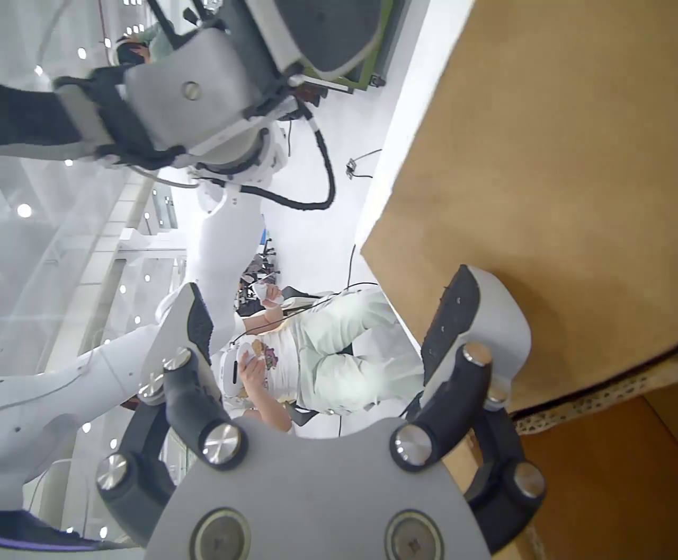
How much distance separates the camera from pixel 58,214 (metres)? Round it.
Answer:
4.2 m.
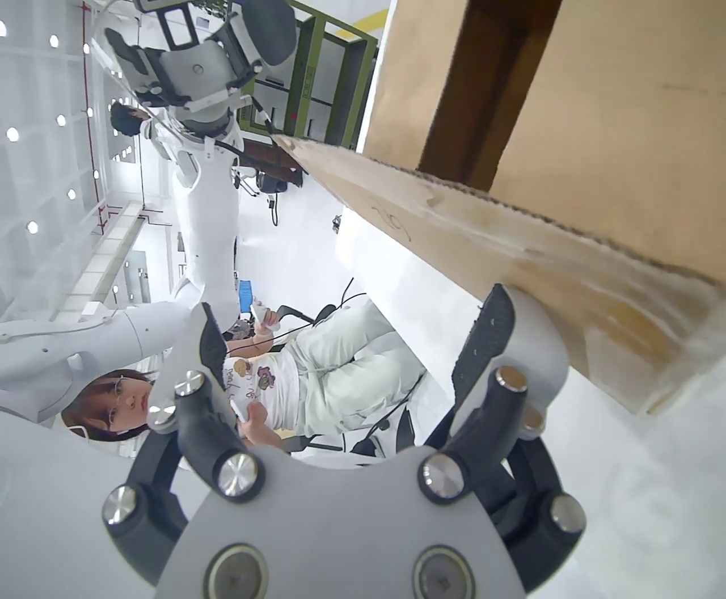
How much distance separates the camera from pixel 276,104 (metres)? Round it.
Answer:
1.6 m.
